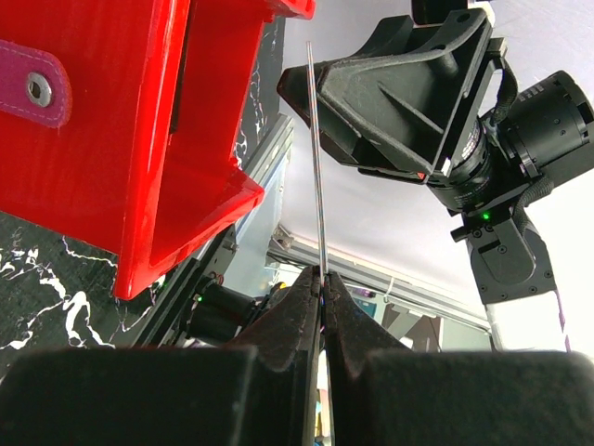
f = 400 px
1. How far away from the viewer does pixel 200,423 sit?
3.1 centimetres
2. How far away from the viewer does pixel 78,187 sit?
13.1 centimetres
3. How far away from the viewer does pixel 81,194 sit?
13.1 centimetres
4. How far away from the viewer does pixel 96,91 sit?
11.8 centimetres
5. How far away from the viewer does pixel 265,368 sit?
4.0 centimetres
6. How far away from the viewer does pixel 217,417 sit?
3.1 centimetres
